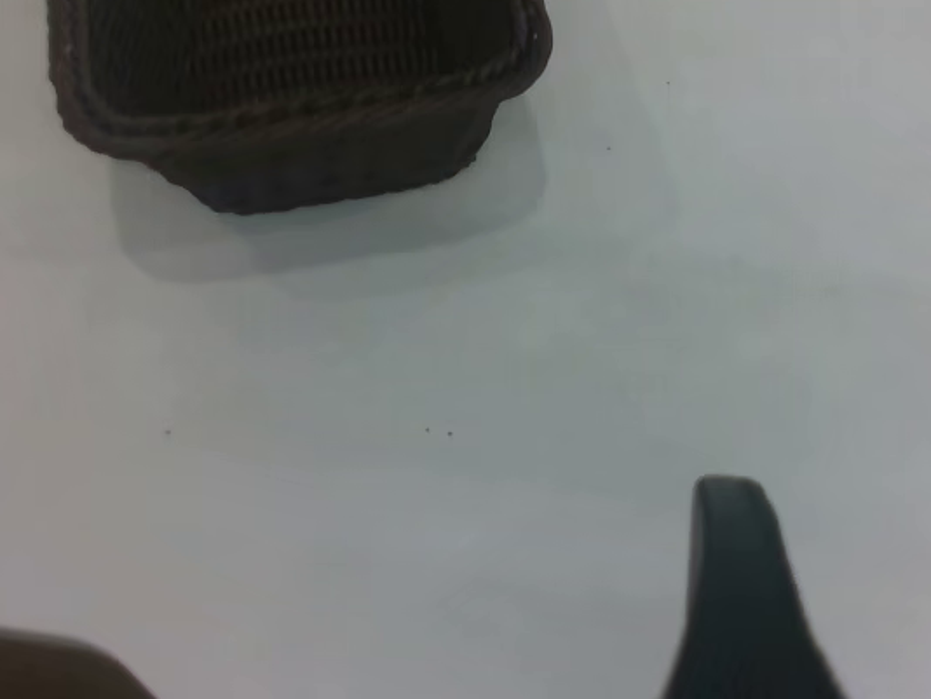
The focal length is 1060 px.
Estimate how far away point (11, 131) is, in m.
0.52
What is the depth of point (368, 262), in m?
0.50
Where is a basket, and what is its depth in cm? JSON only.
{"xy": [286, 35], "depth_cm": 55.5}
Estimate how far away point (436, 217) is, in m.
0.52
